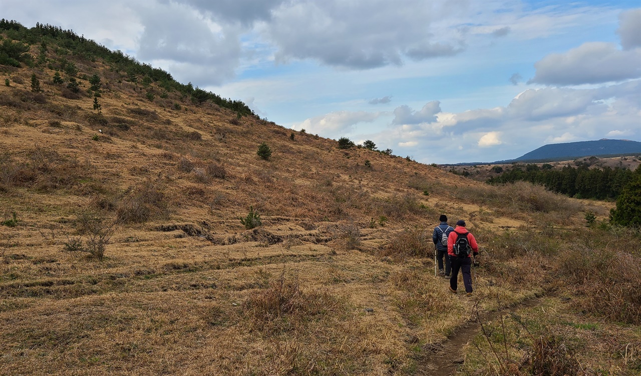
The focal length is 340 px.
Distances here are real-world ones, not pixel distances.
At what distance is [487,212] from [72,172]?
22.6 m

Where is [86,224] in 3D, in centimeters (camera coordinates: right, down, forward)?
(-625, 98, 915)

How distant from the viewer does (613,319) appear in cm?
643

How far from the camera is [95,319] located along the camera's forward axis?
16.8 feet

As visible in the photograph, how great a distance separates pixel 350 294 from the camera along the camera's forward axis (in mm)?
7539

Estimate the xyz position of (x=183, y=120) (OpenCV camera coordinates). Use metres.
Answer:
(-11.57, -5.73, 28.88)

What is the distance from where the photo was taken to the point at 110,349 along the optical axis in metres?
4.48

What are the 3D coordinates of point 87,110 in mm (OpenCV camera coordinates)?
(-14883, -4972, 21828)

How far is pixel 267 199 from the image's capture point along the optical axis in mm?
15438

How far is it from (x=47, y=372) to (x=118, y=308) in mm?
1684

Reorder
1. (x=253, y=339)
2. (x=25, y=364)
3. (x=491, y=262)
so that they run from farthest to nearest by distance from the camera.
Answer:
(x=491, y=262)
(x=253, y=339)
(x=25, y=364)

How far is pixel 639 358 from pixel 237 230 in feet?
33.2

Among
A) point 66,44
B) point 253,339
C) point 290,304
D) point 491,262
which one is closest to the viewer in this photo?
point 253,339

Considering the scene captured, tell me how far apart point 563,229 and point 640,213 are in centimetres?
405

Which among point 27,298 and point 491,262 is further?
point 491,262

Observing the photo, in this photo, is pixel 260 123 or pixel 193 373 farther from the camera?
pixel 260 123

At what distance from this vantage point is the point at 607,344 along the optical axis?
204 inches

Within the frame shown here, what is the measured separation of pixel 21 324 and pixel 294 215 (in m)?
10.2

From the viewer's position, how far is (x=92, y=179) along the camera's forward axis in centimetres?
1242

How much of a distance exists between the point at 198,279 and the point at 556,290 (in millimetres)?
8772

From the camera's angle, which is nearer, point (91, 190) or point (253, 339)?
point (253, 339)

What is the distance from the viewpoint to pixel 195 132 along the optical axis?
25594mm

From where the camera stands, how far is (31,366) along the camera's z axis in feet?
13.0
